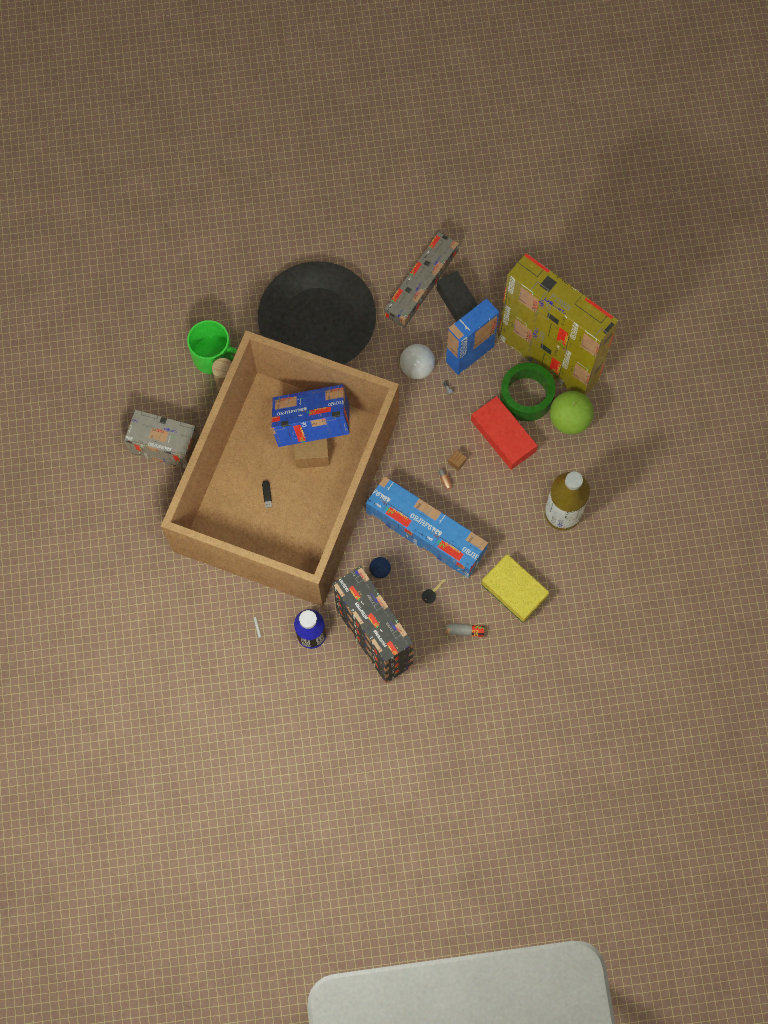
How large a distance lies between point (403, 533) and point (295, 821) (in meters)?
0.561

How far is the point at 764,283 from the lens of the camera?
317.8 centimetres

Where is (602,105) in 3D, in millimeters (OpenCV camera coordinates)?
(444, -827, 3294)

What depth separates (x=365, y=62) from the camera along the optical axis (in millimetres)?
3327

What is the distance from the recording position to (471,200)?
323.5cm

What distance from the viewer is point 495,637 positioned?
2.978 m

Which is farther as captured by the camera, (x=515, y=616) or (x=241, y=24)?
(x=241, y=24)

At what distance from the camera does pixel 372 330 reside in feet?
10.280

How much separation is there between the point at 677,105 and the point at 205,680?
149.9 centimetres

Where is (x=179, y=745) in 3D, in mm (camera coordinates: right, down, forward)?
(-369, 422, 2925)

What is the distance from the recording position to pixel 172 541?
2949 millimetres

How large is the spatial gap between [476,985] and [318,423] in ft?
3.506

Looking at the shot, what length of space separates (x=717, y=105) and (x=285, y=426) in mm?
1139

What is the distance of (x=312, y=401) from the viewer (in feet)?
9.794

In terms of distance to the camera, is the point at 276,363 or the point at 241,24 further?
the point at 241,24

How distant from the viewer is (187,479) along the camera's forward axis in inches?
113.86

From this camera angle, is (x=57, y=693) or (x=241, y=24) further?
(x=241, y=24)
